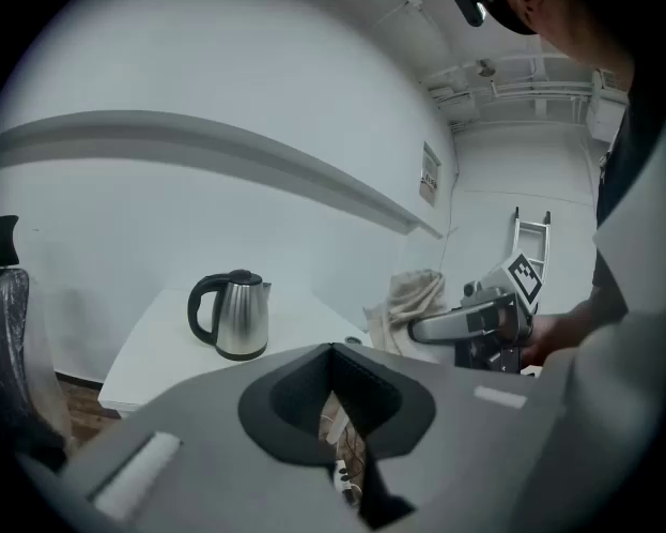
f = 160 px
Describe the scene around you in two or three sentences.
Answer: A shiny metal kettle with a black handle stands on a white table against a white wall. To the right, a person's hand is holding a gripper-like device with a black-and-white square marker on it, near a beige cloth. A ladder leans against the wall in the background, with pipes running along the ceiling.
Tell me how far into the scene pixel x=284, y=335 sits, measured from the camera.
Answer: Close to 0.513 m.
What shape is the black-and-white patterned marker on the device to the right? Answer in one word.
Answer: Square
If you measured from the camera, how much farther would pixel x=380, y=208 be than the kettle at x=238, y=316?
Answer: I'd say 0.809 m.
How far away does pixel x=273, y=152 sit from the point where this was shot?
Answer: Approximately 0.639 m.
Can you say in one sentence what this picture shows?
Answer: It shows a white room with a metal kettle on a white table, while a person at the right holds a gripper-like device next to a beige cloth.
